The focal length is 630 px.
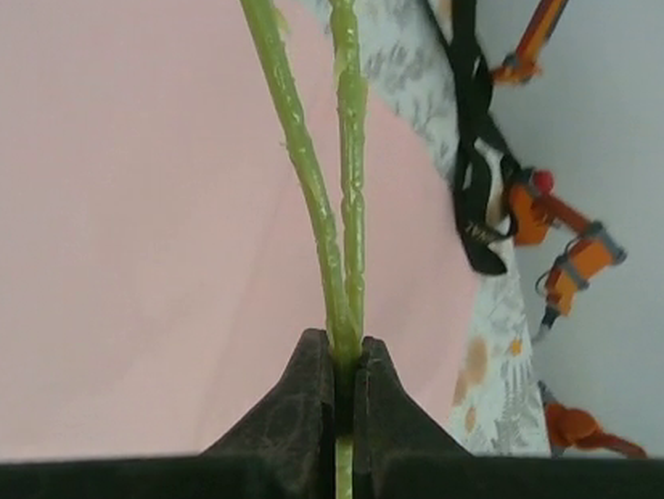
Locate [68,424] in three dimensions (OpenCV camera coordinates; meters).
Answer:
(-0.121, 0.080, 0.287)

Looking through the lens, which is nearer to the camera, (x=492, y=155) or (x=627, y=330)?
(x=492, y=155)

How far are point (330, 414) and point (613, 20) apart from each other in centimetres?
62.8

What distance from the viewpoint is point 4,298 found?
0.883ft

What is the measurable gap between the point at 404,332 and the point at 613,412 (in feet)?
1.287

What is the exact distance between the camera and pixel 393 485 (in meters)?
0.039

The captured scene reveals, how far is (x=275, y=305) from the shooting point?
0.394m

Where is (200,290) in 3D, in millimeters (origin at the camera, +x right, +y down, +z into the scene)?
(-73, 23, 348)

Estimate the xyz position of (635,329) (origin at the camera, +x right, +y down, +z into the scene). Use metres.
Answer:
(0.340, 0.089, 0.695)

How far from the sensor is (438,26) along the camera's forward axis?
1.811 feet

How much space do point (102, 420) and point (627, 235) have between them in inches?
22.43

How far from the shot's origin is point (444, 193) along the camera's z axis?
55.9cm

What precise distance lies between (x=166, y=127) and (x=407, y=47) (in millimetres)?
260

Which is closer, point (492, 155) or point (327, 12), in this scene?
point (327, 12)

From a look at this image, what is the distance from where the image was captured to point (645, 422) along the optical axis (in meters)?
0.724

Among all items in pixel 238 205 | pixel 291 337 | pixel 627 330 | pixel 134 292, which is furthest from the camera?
pixel 627 330

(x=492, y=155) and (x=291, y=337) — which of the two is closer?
(x=291, y=337)

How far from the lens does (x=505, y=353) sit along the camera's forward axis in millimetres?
646

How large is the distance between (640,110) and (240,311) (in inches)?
18.48

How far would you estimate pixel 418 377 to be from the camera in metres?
0.519

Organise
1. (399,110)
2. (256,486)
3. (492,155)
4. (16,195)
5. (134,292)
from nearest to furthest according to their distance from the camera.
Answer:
1. (256,486)
2. (16,195)
3. (134,292)
4. (399,110)
5. (492,155)

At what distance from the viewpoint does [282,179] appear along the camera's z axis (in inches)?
15.82

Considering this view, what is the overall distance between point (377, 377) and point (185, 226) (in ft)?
0.824
